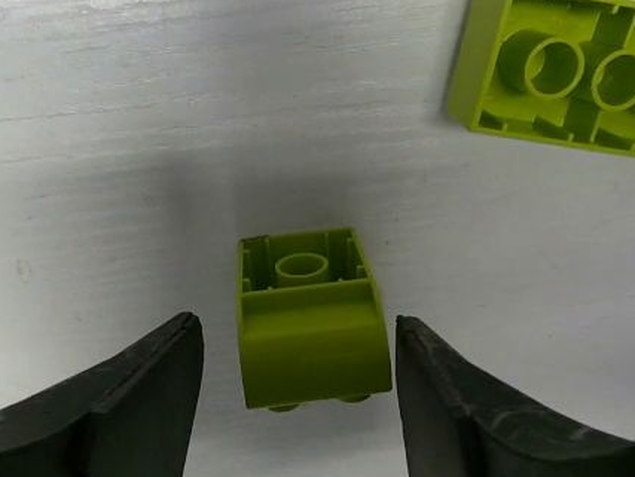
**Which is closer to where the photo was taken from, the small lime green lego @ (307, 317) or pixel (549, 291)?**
The closer one is the small lime green lego @ (307, 317).

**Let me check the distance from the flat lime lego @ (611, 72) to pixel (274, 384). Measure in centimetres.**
Just about 10.3 cm.

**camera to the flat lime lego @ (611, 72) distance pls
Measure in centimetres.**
Roughly 13.3 cm.

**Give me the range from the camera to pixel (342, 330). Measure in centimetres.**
12.4 cm or so.

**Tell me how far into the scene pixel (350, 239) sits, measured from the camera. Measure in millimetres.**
The camera is 151 mm from pixel (350, 239).

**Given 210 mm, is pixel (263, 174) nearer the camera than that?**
yes

